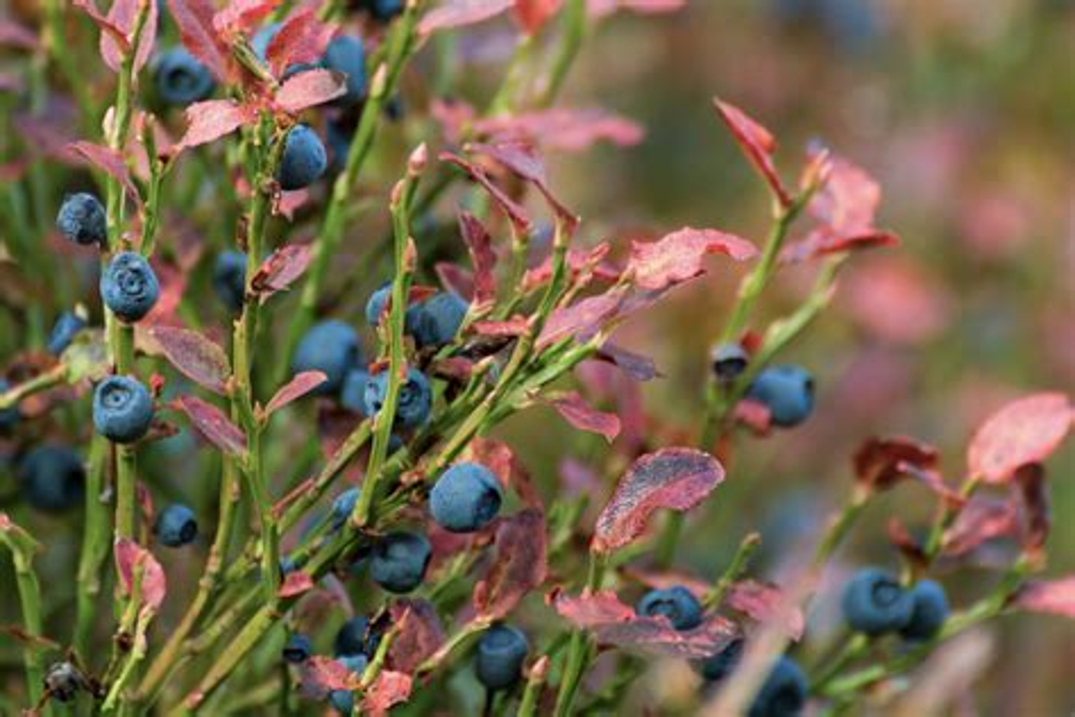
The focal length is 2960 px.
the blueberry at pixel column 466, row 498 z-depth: 303mm
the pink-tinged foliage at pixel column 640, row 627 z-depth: 302mm
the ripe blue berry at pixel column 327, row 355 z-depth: 344mm
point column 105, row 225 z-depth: 307mm
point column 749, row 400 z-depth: 364mm
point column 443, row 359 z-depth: 310mm
